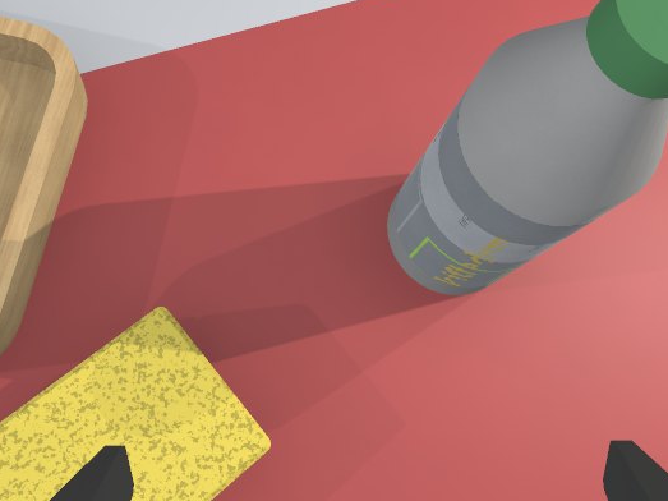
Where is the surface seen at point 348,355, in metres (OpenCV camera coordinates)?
(0.006, 0.044, 0.274)

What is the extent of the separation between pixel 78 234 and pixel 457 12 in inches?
8.40

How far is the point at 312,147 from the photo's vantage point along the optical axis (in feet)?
0.981

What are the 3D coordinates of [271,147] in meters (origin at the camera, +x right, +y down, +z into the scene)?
(-0.028, -0.046, 0.296)

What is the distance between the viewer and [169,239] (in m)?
0.277

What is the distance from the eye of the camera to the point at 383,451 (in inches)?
10.46

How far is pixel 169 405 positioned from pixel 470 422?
0.123 m

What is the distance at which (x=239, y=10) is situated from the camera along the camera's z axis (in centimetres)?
31.4

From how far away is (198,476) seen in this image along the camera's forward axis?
226mm

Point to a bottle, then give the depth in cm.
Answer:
[558,128], 17.0 cm

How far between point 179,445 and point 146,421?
0.046 ft

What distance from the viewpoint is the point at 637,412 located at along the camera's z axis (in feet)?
0.942

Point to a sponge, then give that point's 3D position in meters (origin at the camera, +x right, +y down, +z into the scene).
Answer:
(96, 409), at (-0.081, 0.054, 0.227)

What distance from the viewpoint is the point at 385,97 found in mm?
312

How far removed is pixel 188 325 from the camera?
0.879ft
